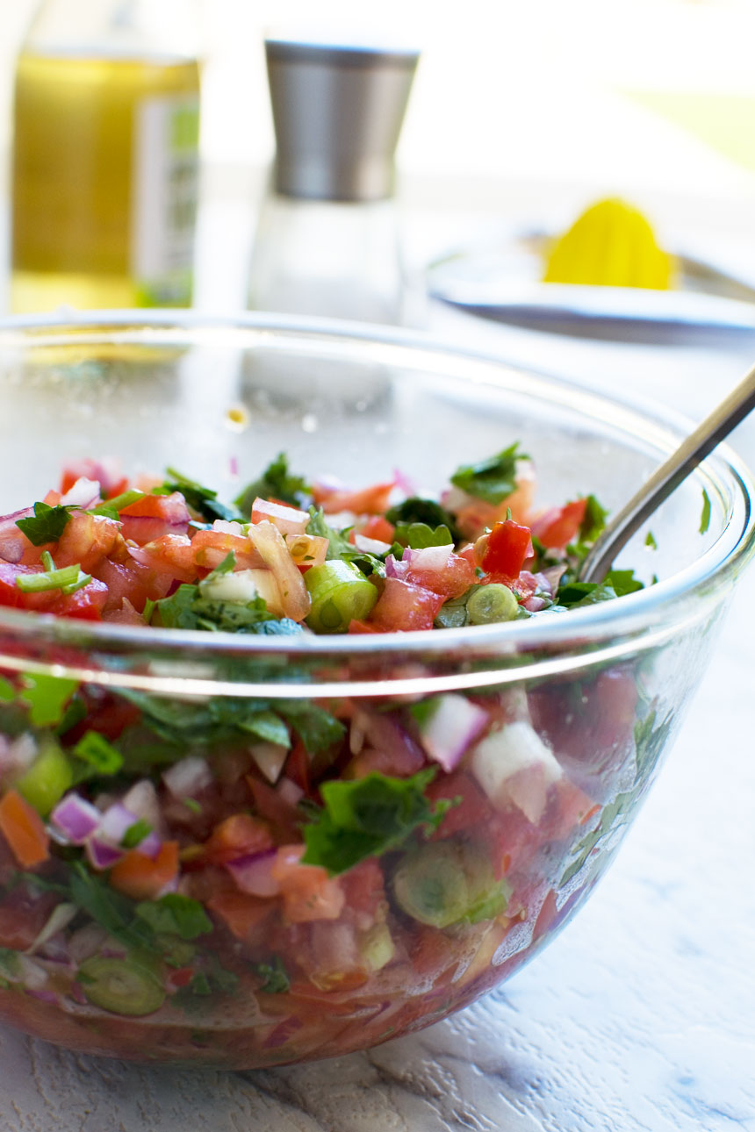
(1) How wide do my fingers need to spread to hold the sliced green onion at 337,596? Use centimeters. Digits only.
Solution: 1.7
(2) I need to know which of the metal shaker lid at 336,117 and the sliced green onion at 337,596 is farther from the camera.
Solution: metal shaker lid
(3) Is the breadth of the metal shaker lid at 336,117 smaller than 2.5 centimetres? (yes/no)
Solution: No
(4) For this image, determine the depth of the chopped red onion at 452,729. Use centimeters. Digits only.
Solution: 40.7
